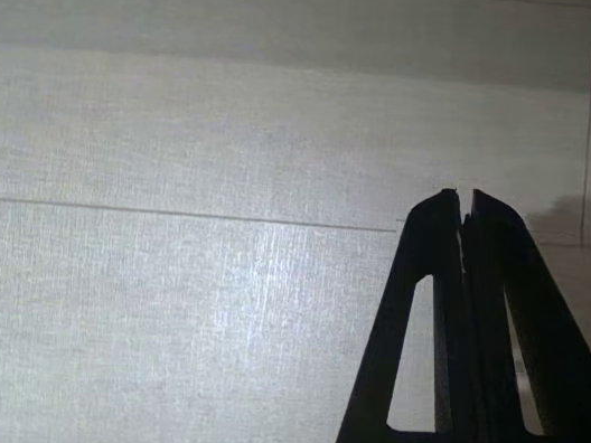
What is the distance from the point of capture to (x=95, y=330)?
0.608m

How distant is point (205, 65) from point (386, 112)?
0.496 feet

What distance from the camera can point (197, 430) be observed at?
59.3 centimetres

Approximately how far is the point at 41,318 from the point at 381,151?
303 millimetres

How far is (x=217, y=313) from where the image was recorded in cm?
59.6

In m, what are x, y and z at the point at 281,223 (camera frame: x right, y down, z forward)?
(-0.008, 0.001, 0.594)

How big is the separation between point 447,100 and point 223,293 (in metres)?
0.238

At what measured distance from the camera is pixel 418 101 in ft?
1.922

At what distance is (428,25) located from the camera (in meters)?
0.587

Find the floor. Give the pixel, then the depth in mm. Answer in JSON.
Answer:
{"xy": [16, 115], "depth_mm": 627}

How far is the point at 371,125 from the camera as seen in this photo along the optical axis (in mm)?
590

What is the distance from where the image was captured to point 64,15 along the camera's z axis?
0.626 metres

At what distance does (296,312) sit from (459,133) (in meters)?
0.195

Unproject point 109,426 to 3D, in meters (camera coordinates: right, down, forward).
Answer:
(-0.145, 0.164, 0.603)

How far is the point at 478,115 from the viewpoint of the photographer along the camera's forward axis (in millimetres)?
579

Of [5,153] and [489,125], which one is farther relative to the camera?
[5,153]
